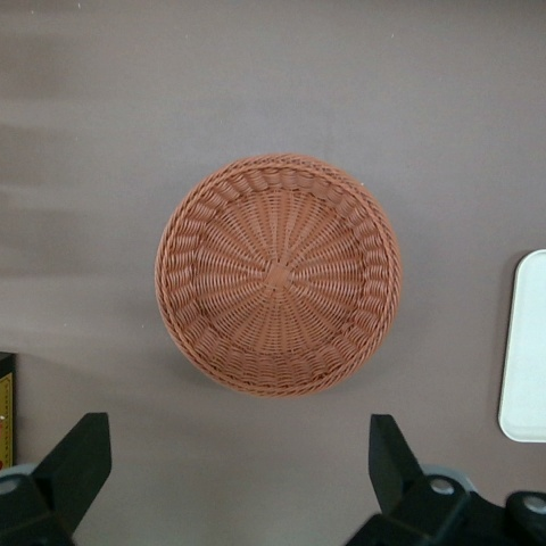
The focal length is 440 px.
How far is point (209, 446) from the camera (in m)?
0.614
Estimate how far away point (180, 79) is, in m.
0.547
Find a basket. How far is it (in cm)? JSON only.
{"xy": [279, 272], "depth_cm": 56.6}
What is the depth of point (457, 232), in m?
0.573
